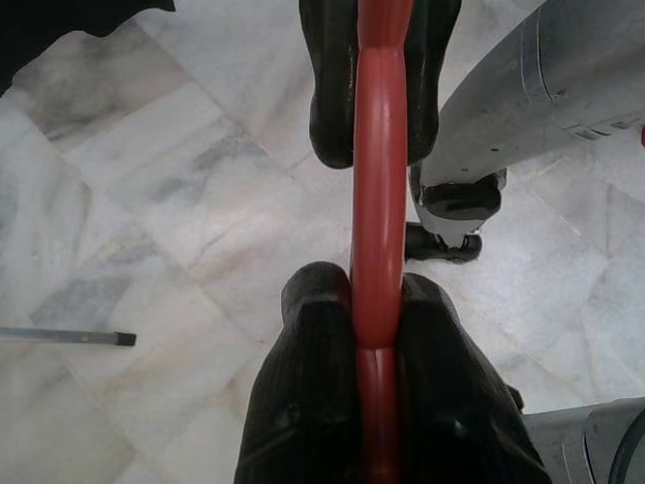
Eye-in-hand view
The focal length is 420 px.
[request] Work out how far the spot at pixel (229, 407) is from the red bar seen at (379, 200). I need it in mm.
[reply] About 779 millimeters, straight-line.
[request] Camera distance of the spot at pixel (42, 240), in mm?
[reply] About 858 millimeters from the camera.
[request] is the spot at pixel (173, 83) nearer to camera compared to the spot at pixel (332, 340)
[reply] No.
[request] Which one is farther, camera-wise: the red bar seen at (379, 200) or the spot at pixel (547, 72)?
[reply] I think the spot at pixel (547, 72).
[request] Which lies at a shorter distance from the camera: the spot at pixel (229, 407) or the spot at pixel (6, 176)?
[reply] The spot at pixel (229, 407) is nearer.
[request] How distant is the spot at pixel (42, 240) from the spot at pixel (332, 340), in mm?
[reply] Close to 978 millimeters.
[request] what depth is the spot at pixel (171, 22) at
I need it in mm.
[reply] Its depth is about 960 millimeters.
